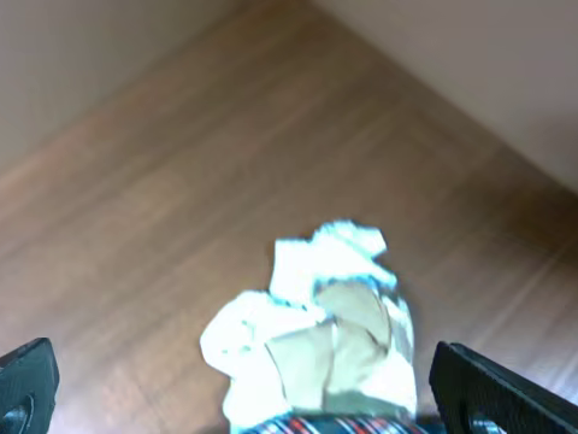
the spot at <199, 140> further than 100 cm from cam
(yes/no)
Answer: No
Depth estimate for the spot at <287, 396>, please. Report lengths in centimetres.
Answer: About 35.3 cm from the camera.
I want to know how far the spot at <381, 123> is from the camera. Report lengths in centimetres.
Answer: Approximately 49.8 cm.
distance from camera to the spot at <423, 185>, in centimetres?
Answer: Depth: 46.8 cm.
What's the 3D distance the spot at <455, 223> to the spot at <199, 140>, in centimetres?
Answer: I get 31.6 cm.
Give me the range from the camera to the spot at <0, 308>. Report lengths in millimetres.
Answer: Depth: 397 mm.
